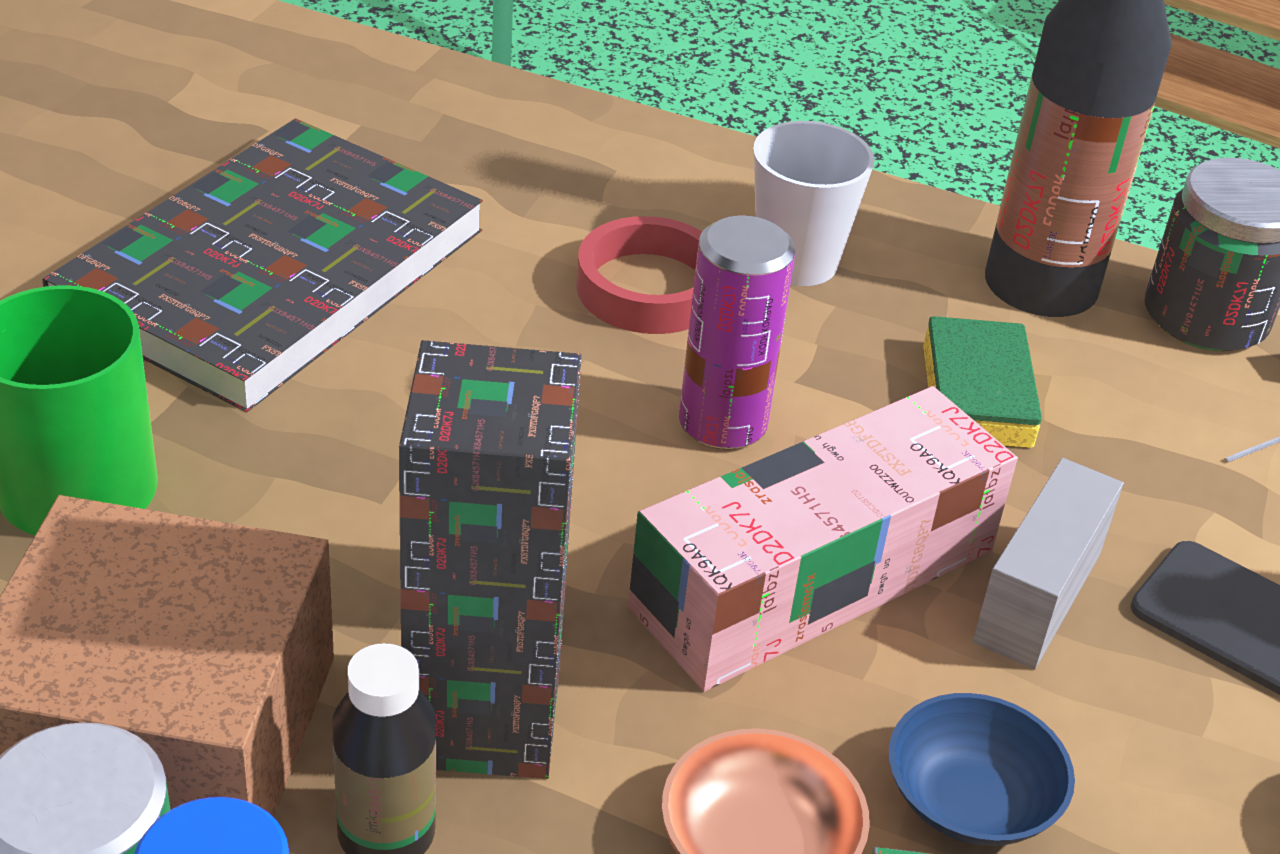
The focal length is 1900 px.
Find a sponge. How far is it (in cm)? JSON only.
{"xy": [986, 375], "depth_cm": 113.7}
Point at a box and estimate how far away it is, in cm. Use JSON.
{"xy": [487, 547], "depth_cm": 81.3}
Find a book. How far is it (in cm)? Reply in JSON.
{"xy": [274, 258], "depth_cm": 117.3}
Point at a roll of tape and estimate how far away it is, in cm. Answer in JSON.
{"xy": [631, 303], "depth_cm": 117.0}
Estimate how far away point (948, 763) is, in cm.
93.6
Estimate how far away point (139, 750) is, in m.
0.772
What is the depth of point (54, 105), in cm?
132.9
